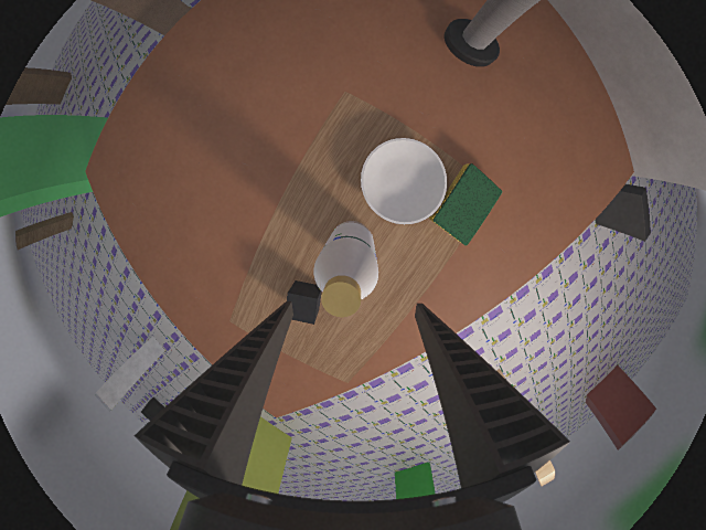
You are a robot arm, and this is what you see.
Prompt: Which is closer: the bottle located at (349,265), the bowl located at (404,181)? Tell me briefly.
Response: The nearer one is the bottle.

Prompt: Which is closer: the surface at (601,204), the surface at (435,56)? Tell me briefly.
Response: The nearer one is the surface at (435,56).

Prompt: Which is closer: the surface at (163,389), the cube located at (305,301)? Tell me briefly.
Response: The nearer one is the cube located at (305,301).

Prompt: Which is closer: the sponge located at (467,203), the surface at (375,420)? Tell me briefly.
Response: The nearer one is the sponge located at (467,203).

